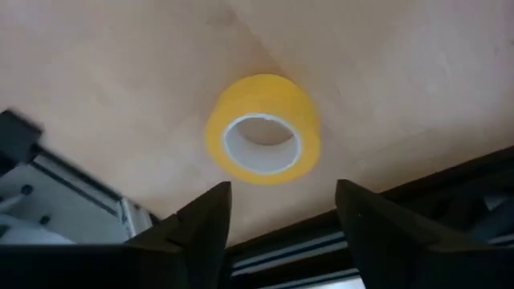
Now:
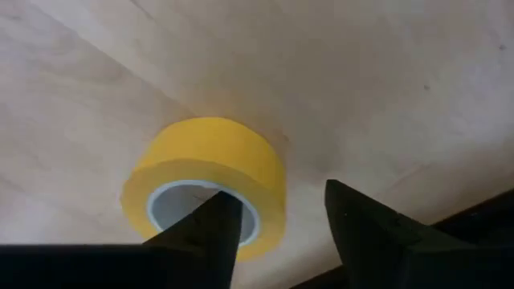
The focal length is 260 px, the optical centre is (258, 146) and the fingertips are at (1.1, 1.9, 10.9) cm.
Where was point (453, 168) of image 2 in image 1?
[448, 134]
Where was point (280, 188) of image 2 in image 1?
[317, 124]
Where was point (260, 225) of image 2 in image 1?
[301, 151]
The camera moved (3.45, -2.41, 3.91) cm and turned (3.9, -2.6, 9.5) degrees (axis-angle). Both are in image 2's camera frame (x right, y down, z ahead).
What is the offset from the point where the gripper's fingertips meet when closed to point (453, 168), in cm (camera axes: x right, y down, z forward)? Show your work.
In image 1: (448, 134)
Lens distortion: small
Corrected for the turn = (448, 134) rotated by (-3.9, 2.6, -9.5) degrees = (462, 118)
Shift in y = 118 − 168 = -50 px
Pixels from centre = 118 − 146 = -28 px
Depth = (focal length × move down − pixels from centre × move ahead) / shift = (260 × (-2.41) − (-28) × 3.91) / (-50) = (-626.6 − (-109.48)) / (-50) = -517.12 / (-50) = 10.3 cm
Right of the camera = (x − centre x) × depth / focal length = (453 − 258) × 10.3 / 260 = 7.7 cm
Down from the camera = (y − centre y) × depth / focal length = (168 − 146) × 10.3 / 260 = 0.9 cm
From the fingertips = (right, down, depth) − fingertips = (7.7, 0.9, 10.3) − (1.1, 1.9, 10.9) = (6.6, -1.0, -0.6) cm
Is that point where the fingertips would close? no
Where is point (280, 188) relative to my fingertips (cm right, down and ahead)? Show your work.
In image 1: (317, 124)
Lens distortion: small
Corrected for the turn = (317, 124) rotated by (-3.9, 2.6, -9.5) degrees = (326, 131)
Shift in y = 131 − 188 = -57 px
Pixels from centre = 131 − 146 = -15 px
Depth = (focal length × move down − pixels from centre × move ahead) / shift = (260 × (-2.41) − (-15) × 3.91) / (-57) = (-626.6 − (-58.65)) / (-57) = -567.95 / (-57) = 10.0 cm
Right of the camera = (x − centre x) × depth / focal length = (280 − 258) × 10.0 / 260 = 0.8 cm
Down from the camera = (y − centre y) × depth / focal length = (188 − 146) × 10.0 / 260 = 1.6 cm
From the fingertips = (right, down, depth) − fingertips = (0.8, 1.6, 10.0) − (1.1, 1.9, 10.9) = (-0.3, -0.3, -0.9) cm
Is that point where the fingertips would close? yes
